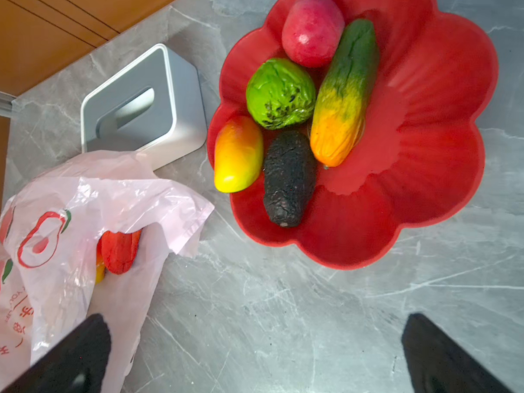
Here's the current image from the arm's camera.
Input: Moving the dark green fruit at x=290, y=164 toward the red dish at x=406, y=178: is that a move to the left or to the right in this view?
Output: right
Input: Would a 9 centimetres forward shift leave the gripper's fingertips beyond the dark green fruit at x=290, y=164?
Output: nope
